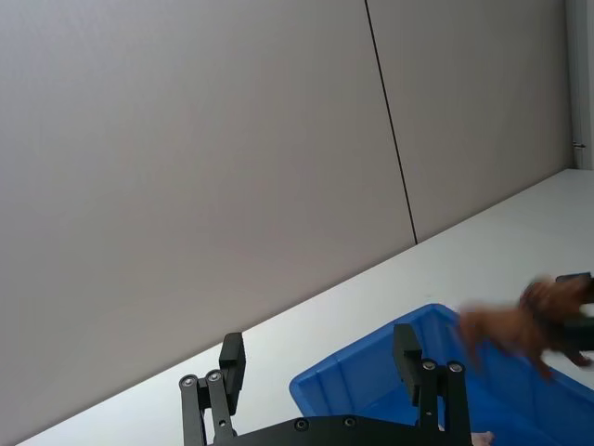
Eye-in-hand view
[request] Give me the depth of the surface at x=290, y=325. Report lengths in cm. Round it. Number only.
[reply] 55
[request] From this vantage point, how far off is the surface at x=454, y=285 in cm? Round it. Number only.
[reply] 52
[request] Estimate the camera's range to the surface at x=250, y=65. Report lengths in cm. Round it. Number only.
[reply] 51
